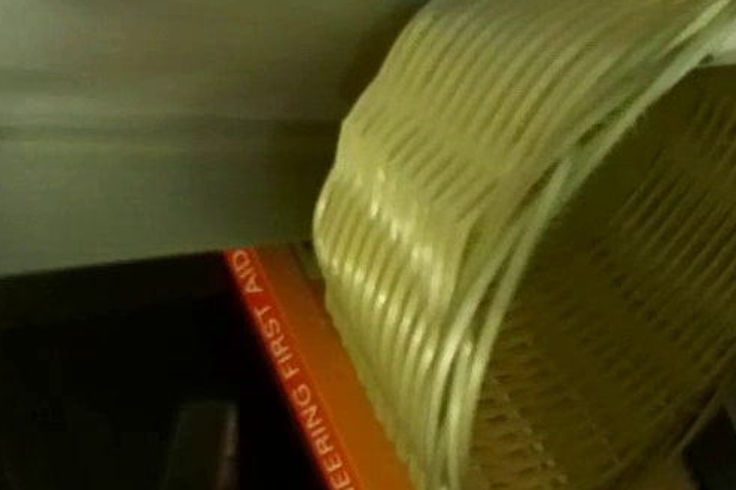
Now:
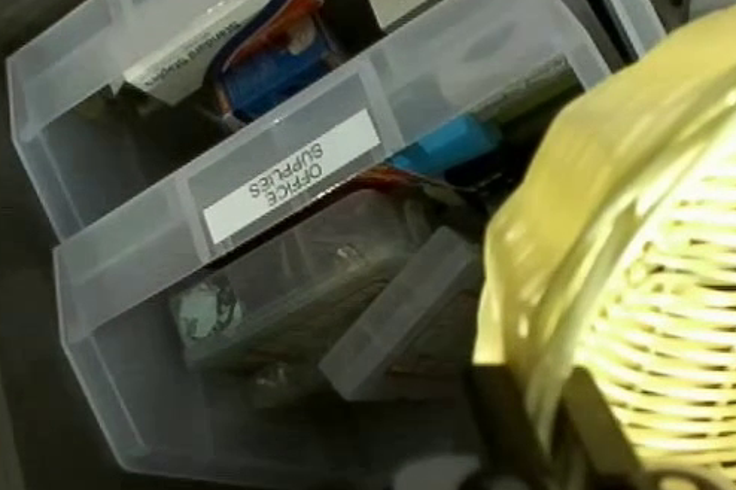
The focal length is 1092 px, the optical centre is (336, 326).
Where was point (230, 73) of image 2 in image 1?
out of view
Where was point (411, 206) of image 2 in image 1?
out of view
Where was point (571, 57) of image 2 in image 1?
out of view
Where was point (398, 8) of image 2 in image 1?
out of view
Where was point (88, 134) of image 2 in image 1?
out of view
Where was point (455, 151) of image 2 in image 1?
out of view
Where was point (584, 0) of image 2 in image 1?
out of view
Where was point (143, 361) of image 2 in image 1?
out of view
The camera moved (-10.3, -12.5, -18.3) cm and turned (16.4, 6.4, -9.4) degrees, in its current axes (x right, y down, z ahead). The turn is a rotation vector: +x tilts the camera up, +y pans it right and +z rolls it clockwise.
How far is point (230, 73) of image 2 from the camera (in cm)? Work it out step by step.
Match in image 1: out of view, so can't triangulate
Depth ≈ 61.1 cm
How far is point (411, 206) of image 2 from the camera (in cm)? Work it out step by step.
Match in image 1: out of view, so can't triangulate
Depth ≈ 53.9 cm
